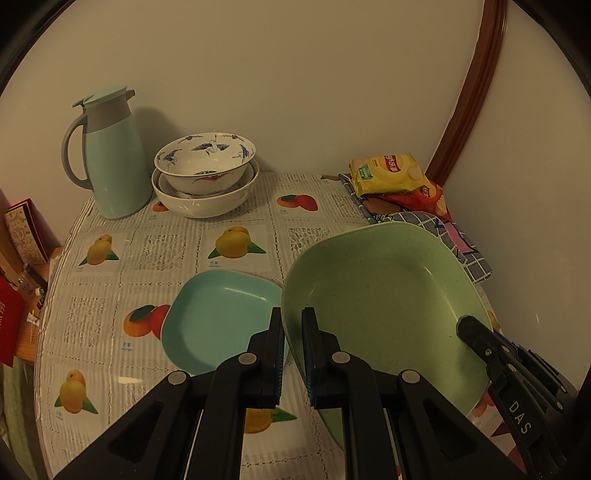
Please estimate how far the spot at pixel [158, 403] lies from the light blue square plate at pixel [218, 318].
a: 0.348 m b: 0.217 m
b
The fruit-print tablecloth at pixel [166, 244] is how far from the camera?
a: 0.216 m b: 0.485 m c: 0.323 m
c
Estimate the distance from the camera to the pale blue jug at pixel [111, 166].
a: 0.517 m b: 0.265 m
b
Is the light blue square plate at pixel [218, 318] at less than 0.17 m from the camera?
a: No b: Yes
a
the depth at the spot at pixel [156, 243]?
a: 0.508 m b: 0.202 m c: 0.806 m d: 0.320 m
d
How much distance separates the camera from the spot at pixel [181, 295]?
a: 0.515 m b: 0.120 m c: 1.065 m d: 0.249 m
d
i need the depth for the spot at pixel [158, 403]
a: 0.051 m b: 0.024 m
a
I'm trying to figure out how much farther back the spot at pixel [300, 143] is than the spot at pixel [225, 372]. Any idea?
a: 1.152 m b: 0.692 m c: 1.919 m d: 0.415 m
d
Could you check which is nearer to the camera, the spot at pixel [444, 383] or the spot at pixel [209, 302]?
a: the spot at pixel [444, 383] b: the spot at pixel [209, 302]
a
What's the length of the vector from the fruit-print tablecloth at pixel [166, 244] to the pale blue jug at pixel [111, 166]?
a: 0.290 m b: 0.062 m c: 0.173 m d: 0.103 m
c
